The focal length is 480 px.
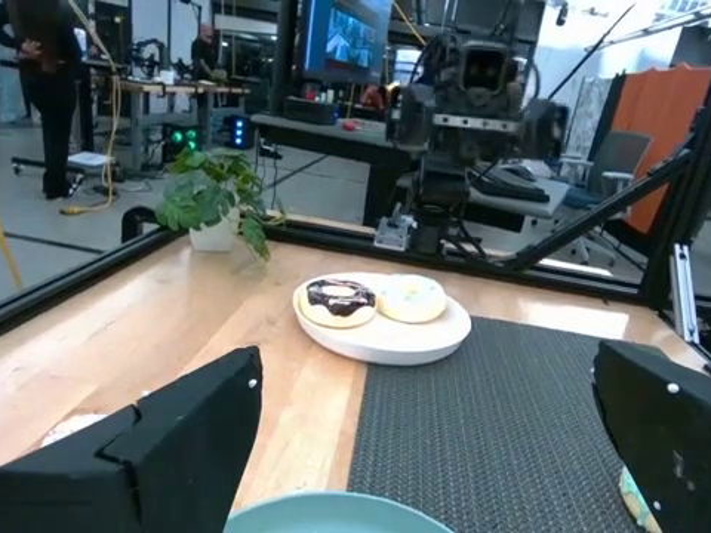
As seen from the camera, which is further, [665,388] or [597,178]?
[597,178]

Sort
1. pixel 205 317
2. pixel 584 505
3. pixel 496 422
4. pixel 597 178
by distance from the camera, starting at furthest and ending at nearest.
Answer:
1. pixel 597 178
2. pixel 205 317
3. pixel 496 422
4. pixel 584 505

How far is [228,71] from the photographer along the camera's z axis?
477.4 cm

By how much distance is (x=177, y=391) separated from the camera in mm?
81

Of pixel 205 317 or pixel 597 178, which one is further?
pixel 597 178

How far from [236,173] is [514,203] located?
24.52 inches

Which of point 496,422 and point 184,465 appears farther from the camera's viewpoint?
point 496,422

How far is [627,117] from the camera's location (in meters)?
3.77

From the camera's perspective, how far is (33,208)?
10.544ft

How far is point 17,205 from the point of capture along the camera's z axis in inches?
127.08

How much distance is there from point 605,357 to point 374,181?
104.4cm

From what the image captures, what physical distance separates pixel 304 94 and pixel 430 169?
641 millimetres

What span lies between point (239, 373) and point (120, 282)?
0.52 metres

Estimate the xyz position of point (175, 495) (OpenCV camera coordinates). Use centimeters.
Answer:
(-2.6, 3.4, 7.1)

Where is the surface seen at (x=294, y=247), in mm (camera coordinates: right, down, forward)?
(-94, -28, 747)

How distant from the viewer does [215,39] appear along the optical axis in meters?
4.64

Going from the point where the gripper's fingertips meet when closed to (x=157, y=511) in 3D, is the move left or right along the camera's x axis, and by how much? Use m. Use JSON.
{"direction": "left", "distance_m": 0.043}

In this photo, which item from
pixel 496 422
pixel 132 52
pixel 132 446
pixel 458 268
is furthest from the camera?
pixel 132 52

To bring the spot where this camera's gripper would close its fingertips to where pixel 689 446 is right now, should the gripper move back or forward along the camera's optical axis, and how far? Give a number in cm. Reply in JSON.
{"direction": "back", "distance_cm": 3.5}

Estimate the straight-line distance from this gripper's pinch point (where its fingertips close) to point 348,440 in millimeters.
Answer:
275

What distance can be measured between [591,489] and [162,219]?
1.723ft

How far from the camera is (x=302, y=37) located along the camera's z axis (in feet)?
3.75

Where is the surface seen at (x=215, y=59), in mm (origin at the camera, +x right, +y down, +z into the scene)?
(-1345, -1994, 4699)

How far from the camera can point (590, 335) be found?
58.9 cm

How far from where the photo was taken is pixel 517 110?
486 millimetres

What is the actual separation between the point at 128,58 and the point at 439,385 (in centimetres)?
462.2

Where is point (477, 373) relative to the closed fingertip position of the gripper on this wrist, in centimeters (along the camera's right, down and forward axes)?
(10.6, 8.7, 36.2)
